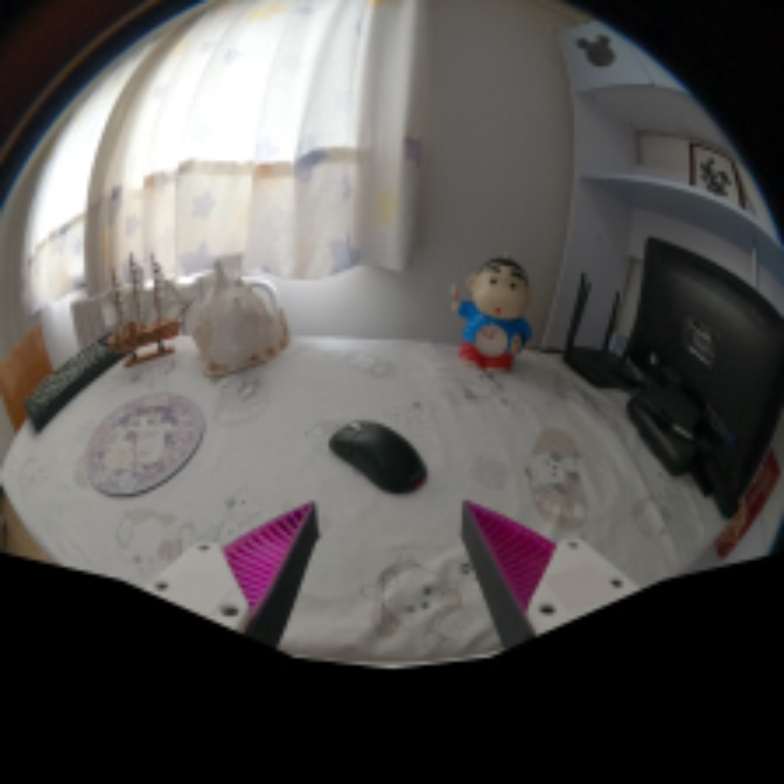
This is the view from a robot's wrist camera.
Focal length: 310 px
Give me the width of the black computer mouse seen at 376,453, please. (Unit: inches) It measures about 2.4in.
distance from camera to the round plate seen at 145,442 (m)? Approximately 0.314m.
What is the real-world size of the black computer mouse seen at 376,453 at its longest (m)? It comes to about 0.113m.
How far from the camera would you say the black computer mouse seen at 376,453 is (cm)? 33.9cm.
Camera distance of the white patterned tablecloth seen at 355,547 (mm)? Roughly 262mm from the viewpoint.
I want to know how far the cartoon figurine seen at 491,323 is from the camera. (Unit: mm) Close to 543mm.
